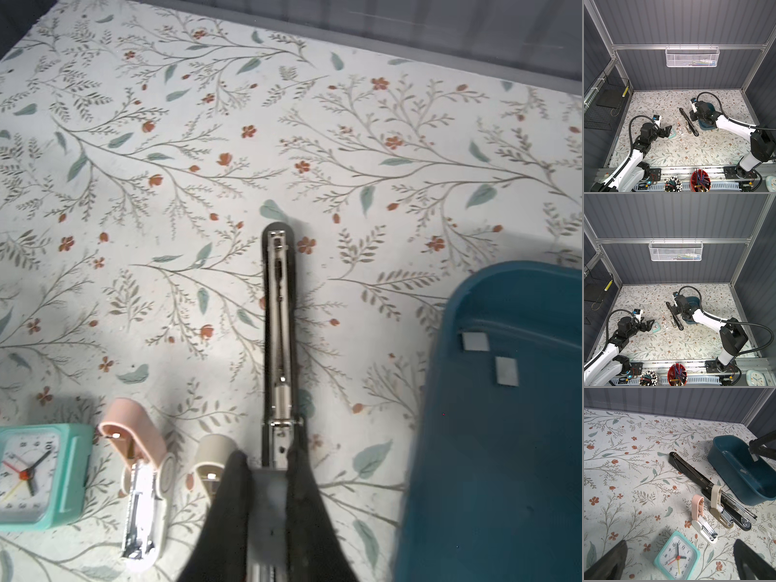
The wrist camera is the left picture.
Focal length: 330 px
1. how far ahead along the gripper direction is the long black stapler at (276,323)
13.8 cm
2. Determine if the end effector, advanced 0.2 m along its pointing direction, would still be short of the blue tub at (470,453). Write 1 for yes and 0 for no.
0
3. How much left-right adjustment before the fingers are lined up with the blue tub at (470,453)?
Right by 13.3 cm
